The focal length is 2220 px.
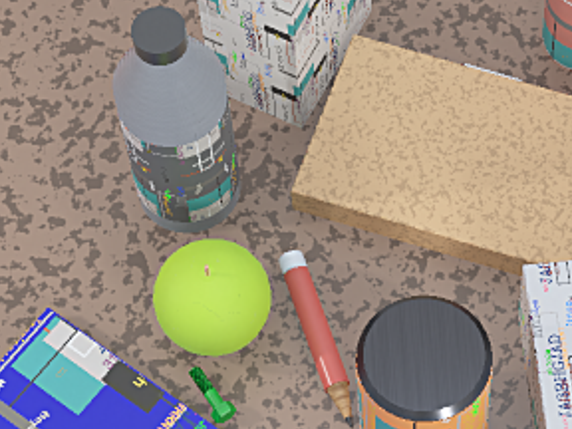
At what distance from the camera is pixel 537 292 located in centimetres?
125.0

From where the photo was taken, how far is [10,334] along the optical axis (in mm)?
1332

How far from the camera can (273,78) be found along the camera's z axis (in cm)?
134.5

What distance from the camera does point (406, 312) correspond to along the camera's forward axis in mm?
1205

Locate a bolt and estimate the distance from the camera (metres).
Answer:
(213, 396), 1.297 metres
